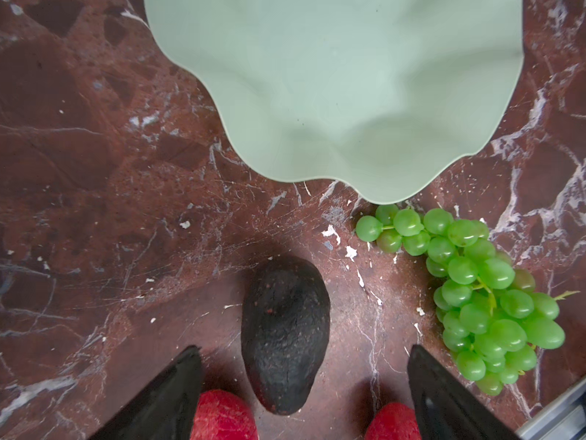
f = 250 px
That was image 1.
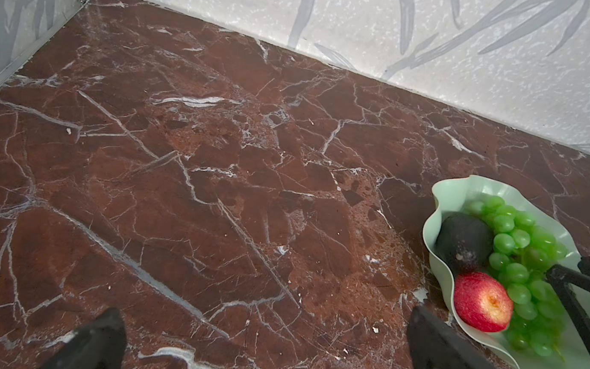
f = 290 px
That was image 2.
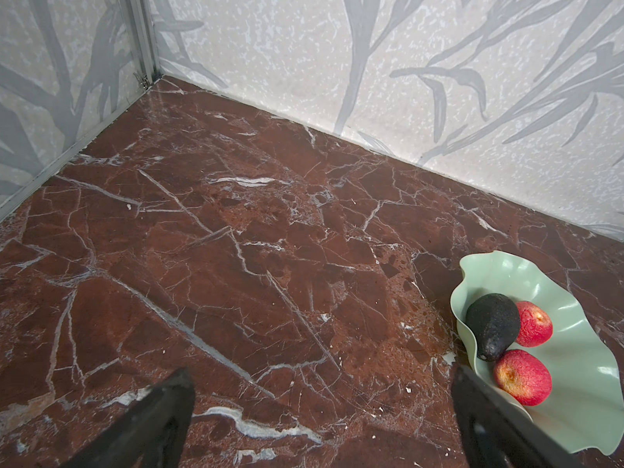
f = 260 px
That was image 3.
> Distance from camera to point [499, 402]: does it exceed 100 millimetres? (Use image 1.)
Yes
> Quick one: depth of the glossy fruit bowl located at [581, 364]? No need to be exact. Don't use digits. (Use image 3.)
Three hundred thirty-seven millimetres
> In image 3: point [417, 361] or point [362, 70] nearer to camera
Point [417, 361]
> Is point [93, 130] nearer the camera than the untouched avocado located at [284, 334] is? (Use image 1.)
No
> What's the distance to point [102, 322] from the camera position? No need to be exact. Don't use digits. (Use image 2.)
Eighty-three millimetres
